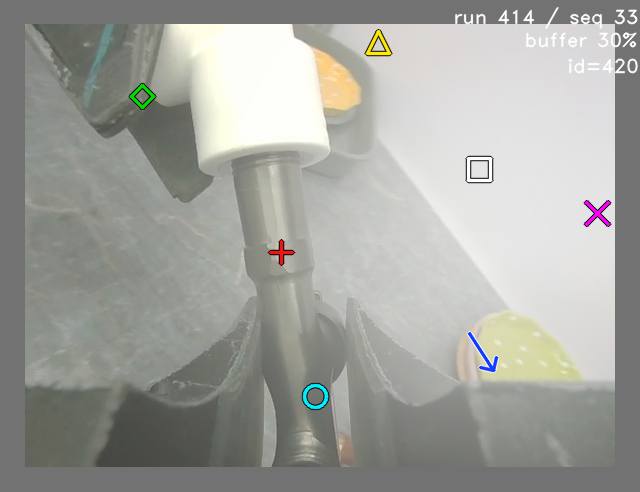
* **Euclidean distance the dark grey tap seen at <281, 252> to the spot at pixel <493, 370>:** 17.9 in
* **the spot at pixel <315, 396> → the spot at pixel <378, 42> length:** 30.4 in
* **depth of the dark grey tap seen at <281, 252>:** 4.6 in
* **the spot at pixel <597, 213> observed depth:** 21.9 in
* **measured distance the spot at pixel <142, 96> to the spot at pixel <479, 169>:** 25.8 in
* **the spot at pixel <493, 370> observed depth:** 19.1 in
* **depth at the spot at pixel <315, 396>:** 4.5 in
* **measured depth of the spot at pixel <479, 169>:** 26.2 in
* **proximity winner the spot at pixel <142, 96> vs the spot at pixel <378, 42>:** the spot at pixel <142, 96>
